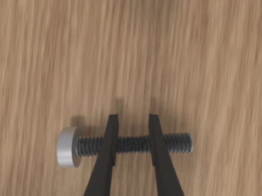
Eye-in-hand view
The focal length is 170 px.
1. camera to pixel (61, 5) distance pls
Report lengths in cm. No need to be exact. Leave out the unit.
18
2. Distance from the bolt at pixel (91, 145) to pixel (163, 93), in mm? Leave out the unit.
91
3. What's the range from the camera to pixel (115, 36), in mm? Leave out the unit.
179
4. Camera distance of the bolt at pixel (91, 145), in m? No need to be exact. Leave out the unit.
0.15
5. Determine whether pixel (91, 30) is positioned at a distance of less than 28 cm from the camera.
Yes
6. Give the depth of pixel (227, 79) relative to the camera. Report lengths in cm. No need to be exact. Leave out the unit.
18
